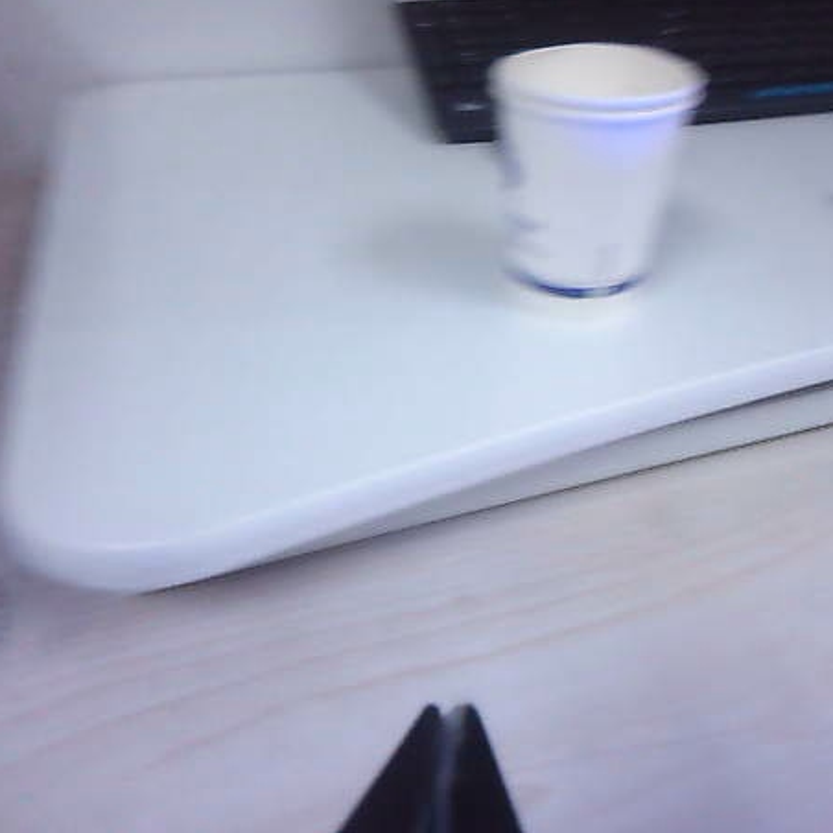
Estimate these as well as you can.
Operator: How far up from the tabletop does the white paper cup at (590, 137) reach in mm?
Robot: 94
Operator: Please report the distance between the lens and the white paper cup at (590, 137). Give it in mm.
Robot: 287
